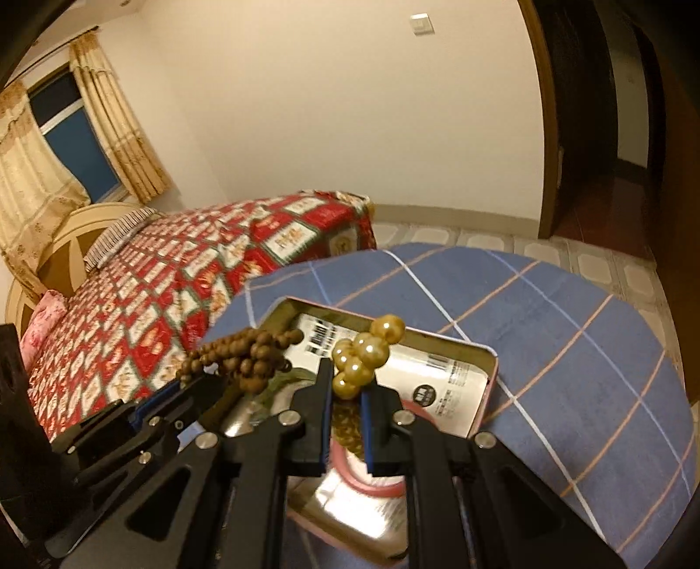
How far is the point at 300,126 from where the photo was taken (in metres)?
1.31

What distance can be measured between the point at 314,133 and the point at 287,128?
0.20 meters

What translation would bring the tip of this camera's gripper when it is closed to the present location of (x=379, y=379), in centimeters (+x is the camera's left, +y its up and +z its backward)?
(-3.0, -2.9, -8.1)

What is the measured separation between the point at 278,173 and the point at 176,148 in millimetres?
1035

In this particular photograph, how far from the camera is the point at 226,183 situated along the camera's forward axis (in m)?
2.04

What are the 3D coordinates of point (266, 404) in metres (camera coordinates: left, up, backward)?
(0.068, -0.095, -0.221)

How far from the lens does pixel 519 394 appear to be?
0.526 ft

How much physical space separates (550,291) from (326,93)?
1.39m

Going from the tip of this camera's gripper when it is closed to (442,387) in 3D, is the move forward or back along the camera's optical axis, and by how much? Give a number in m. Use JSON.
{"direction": "forward", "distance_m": 0.058}

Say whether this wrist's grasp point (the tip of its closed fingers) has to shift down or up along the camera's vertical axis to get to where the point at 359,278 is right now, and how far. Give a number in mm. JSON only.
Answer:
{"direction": "up", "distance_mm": 60}

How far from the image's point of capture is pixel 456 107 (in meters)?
0.85

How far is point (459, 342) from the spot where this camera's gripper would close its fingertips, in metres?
0.09

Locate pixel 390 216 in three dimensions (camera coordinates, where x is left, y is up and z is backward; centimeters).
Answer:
(-28.1, 48.0, -148.6)

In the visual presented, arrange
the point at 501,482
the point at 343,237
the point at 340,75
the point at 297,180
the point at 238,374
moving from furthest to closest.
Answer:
the point at 297,180
the point at 340,75
the point at 343,237
the point at 238,374
the point at 501,482

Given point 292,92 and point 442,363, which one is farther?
point 292,92

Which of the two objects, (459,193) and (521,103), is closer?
(521,103)

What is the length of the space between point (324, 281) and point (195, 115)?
2.23 metres

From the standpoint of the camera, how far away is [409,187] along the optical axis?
1298mm

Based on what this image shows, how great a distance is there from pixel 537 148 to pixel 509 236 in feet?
1.61

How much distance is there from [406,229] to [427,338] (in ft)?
4.40

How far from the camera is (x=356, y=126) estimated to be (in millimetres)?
1162

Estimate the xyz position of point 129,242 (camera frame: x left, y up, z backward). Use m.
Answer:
(1.346, 0.355, -1.274)

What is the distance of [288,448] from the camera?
0.07 metres

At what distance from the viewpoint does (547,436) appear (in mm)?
129

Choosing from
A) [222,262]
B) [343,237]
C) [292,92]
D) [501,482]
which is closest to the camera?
[501,482]

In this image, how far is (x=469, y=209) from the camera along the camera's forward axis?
3.939 feet
